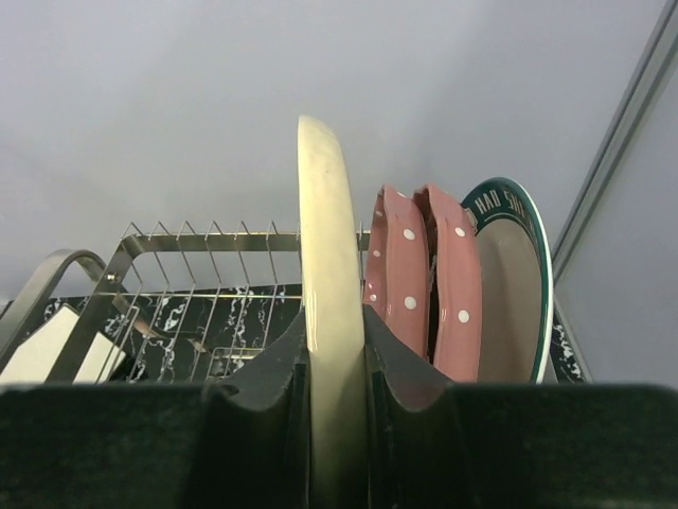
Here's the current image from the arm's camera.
- In terms of depth, which comes first from the camera: the spot at (391,366) or the spot at (324,66)?
A: the spot at (324,66)
B: the spot at (391,366)
- B: the spot at (391,366)
- Identify the one closer to the camera: the spot at (598,404) or the spot at (624,304).
A: the spot at (624,304)
B: the spot at (598,404)
- B: the spot at (598,404)
- What is the distance between the camera and the spot at (69,238)?
A: 50.6 inches
B: 28.8 inches
- B: 28.8 inches
- Now determine: the spot at (193,127) or the spot at (390,297), which is farther from the camera?
A: the spot at (193,127)
B: the spot at (390,297)
- A: the spot at (193,127)
- What's the length of the vector from the spot at (69,238) to the spot at (324,66)?
A: 42.1 inches
B: 21.8 inches
- B: 21.8 inches
- Distance from the spot at (391,366) to the spot at (598,404)?
A: 2.2 inches
B: 1.0 inches
C: 10.5 inches
D: 4.8 inches
- A: 2.2 inches
- how far away is the spot at (193,127) from the spot at (390,297)
A: 28.0 inches
B: 18.6 inches
- B: 18.6 inches
